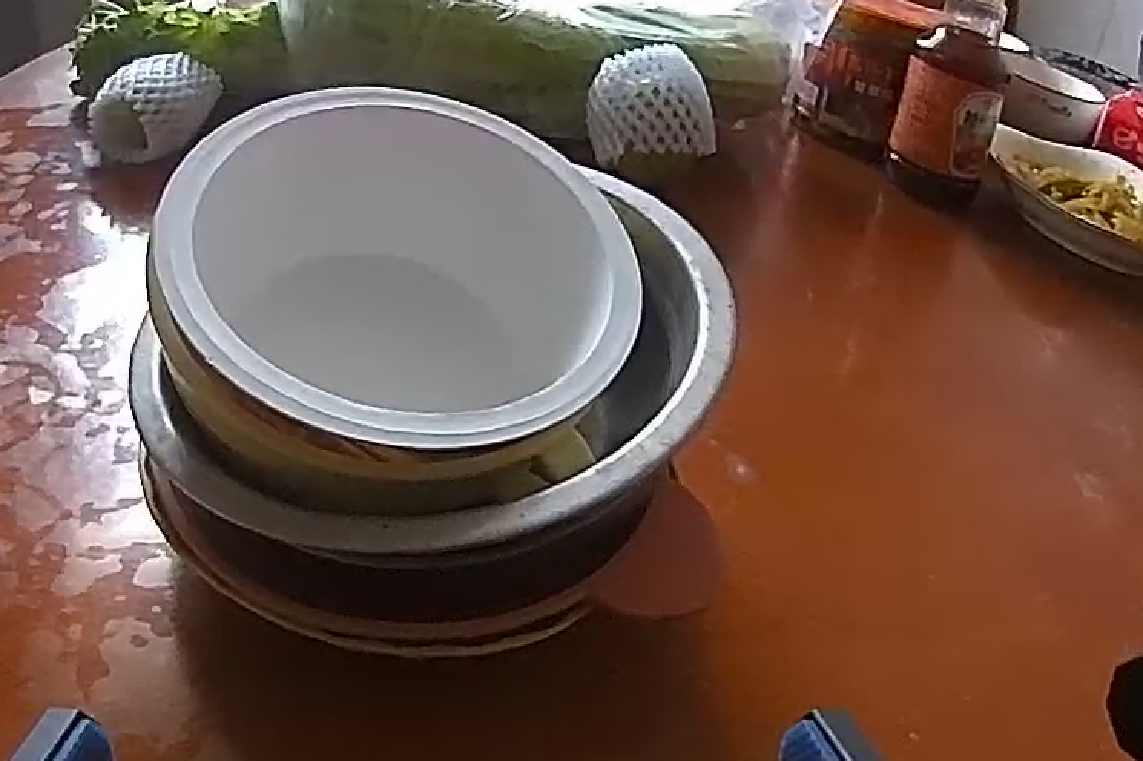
If the robot was trying to centre the sauce bottle near (944,126), did its aim overshoot to the left? Answer: Yes.
Which way should the wrist camera pan, left or right, to push the sauce bottle near (944,126) out of the image soonest? Answer: Left.
If this photo were rotated 180 degrees, would the large white plastic bowl near (390,266) end up right of centre? Answer: Yes.
